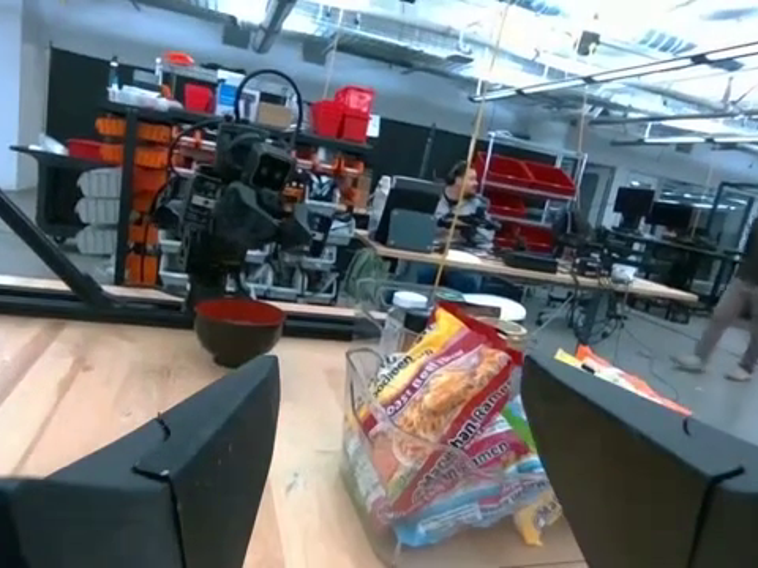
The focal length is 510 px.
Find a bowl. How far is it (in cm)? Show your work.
Pixel: (229, 341)
Edge pixels: (196, 332), (281, 332)
Apparent span = 281 − 196 = 85 px
Actual span ≈ 10.2 cm
Distance = focal length × actual span ÷ apparent span = 510 × 10.2 ÷ 85 = 61.2 cm
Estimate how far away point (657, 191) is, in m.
5.132
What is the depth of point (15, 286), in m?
0.730
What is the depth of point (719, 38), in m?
4.321
